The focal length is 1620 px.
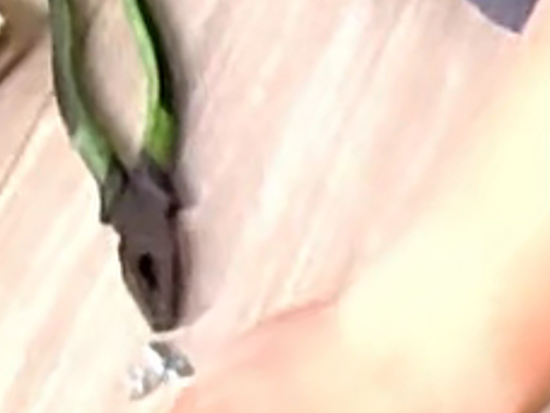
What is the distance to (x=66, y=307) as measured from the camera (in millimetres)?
733

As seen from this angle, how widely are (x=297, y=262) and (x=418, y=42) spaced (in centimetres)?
13.0

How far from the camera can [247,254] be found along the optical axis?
75.0 cm

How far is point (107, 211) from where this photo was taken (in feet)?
2.474

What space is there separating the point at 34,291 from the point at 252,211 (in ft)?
0.352

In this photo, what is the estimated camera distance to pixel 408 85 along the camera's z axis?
0.786 metres

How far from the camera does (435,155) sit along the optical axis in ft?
2.531

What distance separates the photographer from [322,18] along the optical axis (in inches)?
32.14

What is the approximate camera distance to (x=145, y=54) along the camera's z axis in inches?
30.84

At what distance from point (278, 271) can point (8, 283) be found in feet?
0.408

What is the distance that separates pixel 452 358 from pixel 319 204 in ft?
1.265

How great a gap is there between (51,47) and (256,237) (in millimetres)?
146

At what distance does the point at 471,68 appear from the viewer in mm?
784

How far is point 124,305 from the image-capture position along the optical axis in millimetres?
732

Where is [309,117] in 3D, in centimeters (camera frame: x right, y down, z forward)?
(1.7, -4.3, 78.4)

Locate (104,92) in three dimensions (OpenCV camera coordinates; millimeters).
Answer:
(-83, -55, 784)

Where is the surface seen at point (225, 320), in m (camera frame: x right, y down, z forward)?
(-0.023, 0.052, 0.737)
